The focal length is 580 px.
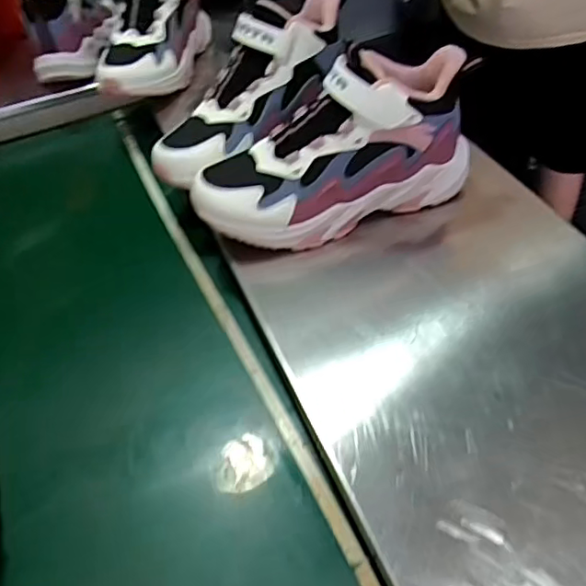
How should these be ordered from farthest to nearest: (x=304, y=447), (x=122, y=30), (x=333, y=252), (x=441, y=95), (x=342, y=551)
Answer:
(x=122, y=30)
(x=333, y=252)
(x=441, y=95)
(x=304, y=447)
(x=342, y=551)

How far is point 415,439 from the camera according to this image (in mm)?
399

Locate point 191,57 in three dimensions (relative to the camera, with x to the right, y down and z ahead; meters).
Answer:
(-0.136, -0.316, 0.776)

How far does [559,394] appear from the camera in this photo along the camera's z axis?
411 millimetres

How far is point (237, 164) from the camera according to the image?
518 millimetres

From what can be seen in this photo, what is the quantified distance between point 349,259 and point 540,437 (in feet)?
0.771

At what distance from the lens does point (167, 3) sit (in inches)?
28.82

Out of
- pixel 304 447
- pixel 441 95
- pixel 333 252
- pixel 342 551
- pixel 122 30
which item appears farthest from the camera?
pixel 122 30

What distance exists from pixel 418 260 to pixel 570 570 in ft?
0.998

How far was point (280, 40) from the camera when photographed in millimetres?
556

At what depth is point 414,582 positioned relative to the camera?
0.337 meters

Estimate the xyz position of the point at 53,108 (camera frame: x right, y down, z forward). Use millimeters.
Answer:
(-313, -242, 758)

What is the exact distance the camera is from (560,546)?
0.347 metres

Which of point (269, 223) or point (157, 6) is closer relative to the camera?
point (269, 223)

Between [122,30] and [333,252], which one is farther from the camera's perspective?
[122,30]

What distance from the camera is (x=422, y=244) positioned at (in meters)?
0.568

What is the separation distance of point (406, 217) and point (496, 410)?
21.8 centimetres

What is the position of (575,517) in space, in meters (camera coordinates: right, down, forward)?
(0.171, 0.136, 0.356)

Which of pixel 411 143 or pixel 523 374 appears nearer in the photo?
pixel 523 374

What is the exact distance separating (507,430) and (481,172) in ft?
0.915

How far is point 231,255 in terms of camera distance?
531 mm

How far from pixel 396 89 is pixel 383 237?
5.52 inches

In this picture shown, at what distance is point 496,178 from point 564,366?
0.214m
